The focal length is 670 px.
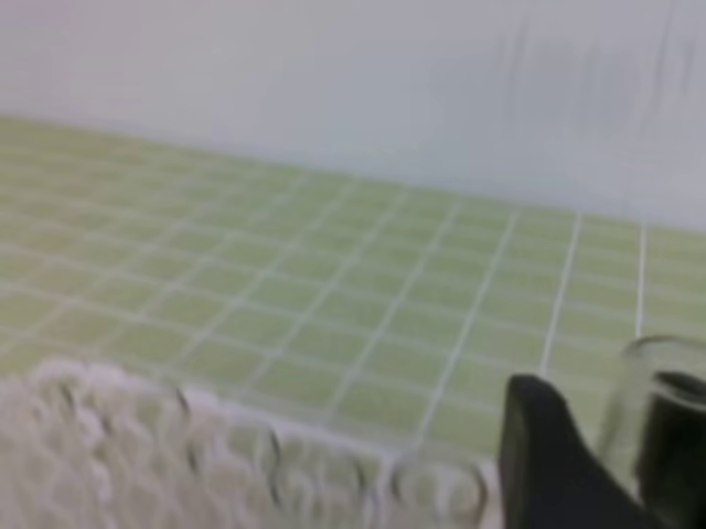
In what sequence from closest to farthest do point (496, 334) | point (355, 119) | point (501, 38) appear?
point (496, 334)
point (501, 38)
point (355, 119)

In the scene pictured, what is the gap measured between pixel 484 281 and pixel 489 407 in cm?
12.8

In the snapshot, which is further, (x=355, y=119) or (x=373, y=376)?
(x=355, y=119)

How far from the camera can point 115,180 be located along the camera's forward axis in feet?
1.92

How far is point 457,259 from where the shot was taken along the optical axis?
48.1cm

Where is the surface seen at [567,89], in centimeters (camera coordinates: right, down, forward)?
(17.2, -14.8, 51.4)

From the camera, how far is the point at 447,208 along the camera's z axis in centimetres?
55.5

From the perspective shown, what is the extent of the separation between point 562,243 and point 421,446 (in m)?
0.25

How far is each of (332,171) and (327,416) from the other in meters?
0.33

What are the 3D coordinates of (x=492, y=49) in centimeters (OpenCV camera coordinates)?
(11.6, -18.1, 52.0)

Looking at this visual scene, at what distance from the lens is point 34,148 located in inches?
25.46

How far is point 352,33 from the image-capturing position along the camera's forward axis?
1.817 feet

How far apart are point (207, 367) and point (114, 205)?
0.23 metres

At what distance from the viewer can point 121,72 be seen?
25.94 inches

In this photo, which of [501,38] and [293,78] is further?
[293,78]

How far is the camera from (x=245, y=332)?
1.306ft

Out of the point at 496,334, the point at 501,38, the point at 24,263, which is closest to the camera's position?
the point at 496,334

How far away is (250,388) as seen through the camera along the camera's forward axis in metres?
0.35

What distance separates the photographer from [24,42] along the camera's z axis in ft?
2.25

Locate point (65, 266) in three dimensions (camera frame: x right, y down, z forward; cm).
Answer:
(-18.6, -1.2, 45.8)

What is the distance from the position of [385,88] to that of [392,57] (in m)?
0.03

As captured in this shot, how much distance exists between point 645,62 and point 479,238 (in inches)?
6.72

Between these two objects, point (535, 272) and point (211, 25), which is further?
point (211, 25)
